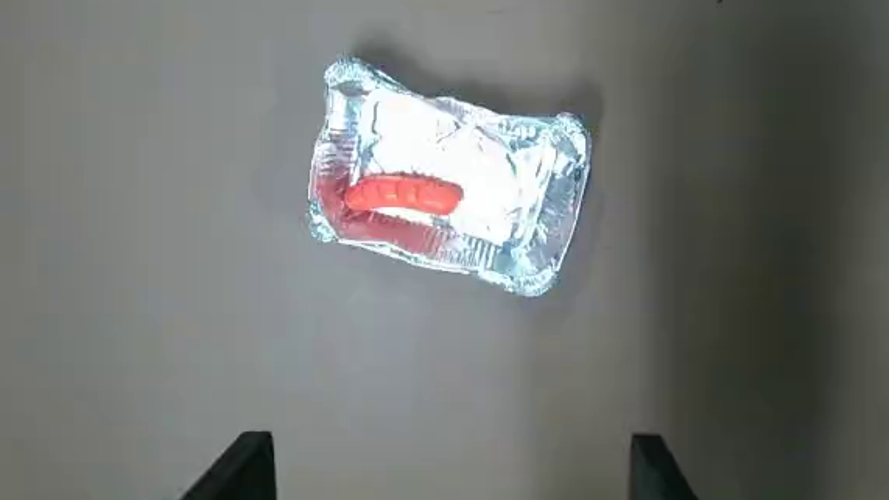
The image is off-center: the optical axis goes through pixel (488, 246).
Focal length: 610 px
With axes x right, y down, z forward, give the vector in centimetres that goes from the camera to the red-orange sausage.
(-7.7, -4.7, 53.1)

